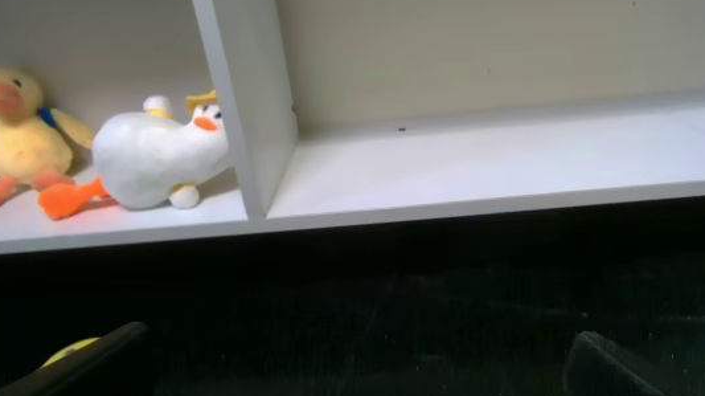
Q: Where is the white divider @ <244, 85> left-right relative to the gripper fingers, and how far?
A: left by 8.3 cm
